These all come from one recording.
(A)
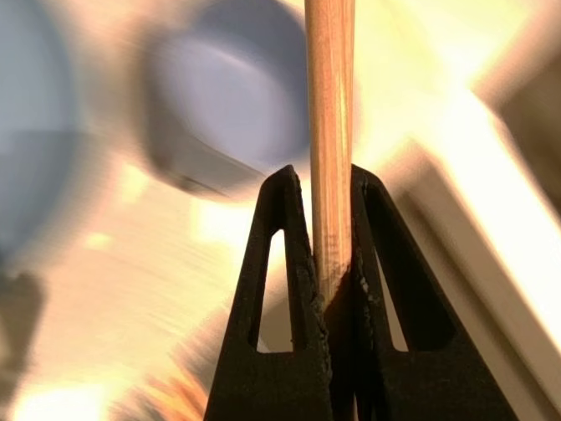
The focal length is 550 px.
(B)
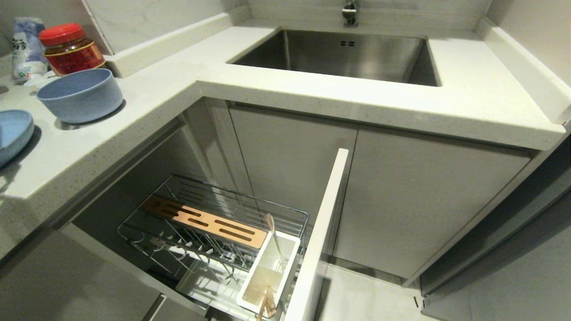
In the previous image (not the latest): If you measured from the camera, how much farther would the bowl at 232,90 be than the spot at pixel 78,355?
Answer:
7.3 centimetres
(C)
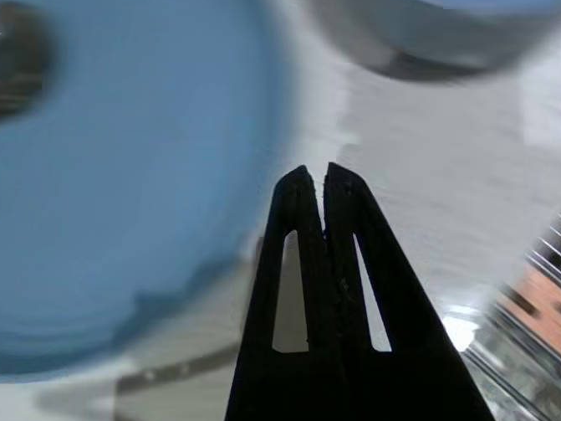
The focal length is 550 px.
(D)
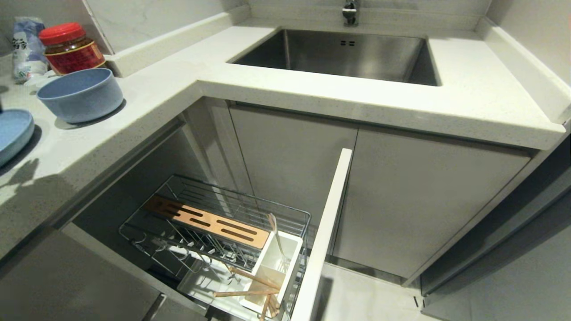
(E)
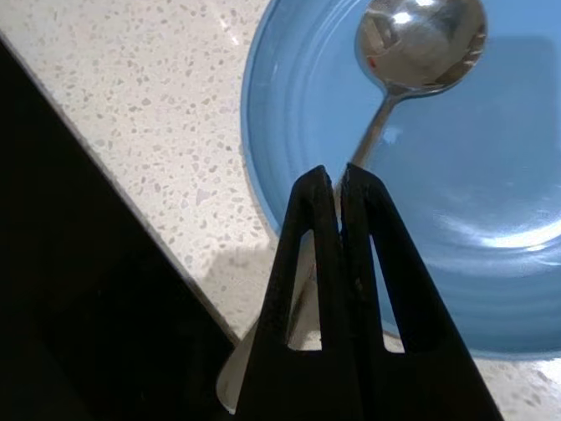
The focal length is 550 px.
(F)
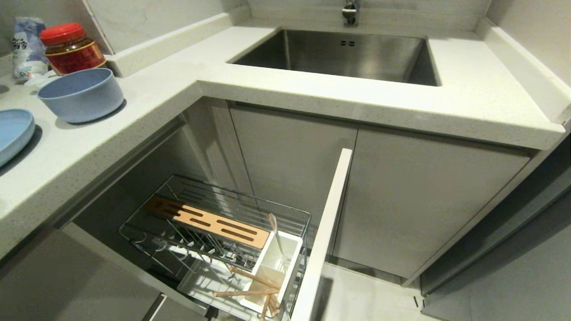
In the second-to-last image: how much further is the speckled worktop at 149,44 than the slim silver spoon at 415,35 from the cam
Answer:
5.8 centimetres
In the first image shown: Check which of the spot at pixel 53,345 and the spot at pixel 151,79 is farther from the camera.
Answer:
The spot at pixel 151,79
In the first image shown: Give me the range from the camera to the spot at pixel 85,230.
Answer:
27.2 centimetres
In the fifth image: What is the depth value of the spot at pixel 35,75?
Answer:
28.9 centimetres
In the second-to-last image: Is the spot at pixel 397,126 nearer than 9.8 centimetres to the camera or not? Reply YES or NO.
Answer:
NO
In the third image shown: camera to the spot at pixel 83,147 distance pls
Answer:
24.1 centimetres
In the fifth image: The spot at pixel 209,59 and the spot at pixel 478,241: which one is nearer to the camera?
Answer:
The spot at pixel 478,241
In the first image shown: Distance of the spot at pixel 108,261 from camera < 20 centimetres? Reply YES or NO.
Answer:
NO
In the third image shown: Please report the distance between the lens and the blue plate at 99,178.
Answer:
23.5 centimetres
